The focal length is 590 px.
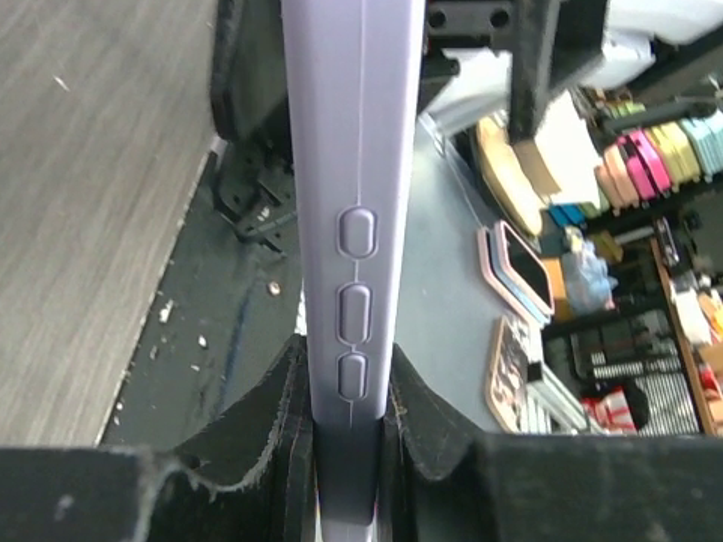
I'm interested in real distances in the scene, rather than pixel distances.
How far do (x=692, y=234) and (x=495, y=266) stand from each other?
4225mm

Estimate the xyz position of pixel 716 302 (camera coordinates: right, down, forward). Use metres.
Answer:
(1.789, 0.159, 2.963)

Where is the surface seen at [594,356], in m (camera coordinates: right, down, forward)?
(1.515, 0.558, 3.836)

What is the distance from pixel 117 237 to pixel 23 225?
51mm

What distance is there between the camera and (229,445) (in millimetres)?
77

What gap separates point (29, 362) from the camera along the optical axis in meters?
0.257

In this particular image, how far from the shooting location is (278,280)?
16.35 inches

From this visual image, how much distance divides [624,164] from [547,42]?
4.655 m

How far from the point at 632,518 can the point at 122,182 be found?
34.2 centimetres

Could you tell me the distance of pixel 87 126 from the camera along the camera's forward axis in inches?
12.81

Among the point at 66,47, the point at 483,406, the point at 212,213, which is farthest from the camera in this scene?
the point at 483,406

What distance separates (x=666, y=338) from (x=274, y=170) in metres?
3.553

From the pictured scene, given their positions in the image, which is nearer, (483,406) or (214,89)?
(214,89)

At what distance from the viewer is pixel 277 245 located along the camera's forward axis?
418 mm

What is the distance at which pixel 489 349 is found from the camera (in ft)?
2.264

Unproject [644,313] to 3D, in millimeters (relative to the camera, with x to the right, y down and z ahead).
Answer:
(1609, 240, 3354)

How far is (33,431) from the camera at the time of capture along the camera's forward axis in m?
0.249

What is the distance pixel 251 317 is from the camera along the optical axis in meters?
0.383

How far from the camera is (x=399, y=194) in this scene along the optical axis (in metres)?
0.063

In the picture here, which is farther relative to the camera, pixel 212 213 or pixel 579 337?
pixel 579 337

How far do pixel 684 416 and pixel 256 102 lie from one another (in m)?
3.683

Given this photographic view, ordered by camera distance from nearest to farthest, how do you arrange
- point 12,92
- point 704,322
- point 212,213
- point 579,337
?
point 12,92 < point 212,213 < point 704,322 < point 579,337

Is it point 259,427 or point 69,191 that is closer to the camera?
point 259,427
